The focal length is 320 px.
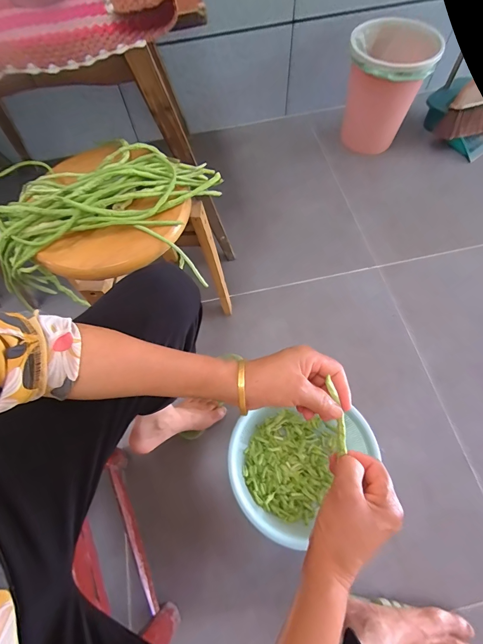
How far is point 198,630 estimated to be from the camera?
614 millimetres

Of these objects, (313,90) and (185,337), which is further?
(313,90)

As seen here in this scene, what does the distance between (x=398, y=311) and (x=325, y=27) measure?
3.488ft

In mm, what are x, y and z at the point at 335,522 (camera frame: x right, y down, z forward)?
(84, 179, 285)

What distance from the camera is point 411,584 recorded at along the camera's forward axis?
2.236 ft

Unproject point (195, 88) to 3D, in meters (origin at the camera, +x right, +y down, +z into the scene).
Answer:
(-0.173, -0.867, 1.186)

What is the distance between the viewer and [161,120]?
2.131ft

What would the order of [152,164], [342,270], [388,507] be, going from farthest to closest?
[342,270] > [152,164] > [388,507]

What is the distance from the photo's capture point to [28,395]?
299 millimetres

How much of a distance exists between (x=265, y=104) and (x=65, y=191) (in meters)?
1.091

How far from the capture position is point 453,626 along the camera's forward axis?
58.5cm

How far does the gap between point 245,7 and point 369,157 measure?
0.647 meters

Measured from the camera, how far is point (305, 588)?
276 millimetres

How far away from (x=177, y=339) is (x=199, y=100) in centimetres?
119.8

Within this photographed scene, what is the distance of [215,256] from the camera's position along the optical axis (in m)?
0.673

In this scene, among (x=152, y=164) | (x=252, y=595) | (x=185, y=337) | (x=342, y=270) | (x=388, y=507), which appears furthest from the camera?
(x=342, y=270)

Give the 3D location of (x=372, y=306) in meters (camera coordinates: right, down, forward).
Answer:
(0.373, -0.043, 0.908)

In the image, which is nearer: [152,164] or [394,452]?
[152,164]

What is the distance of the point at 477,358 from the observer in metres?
0.844

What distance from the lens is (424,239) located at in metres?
1.036

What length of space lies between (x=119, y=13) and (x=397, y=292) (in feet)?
2.774

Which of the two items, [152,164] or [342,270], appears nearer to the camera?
[152,164]

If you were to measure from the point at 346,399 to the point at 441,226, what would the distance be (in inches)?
37.20
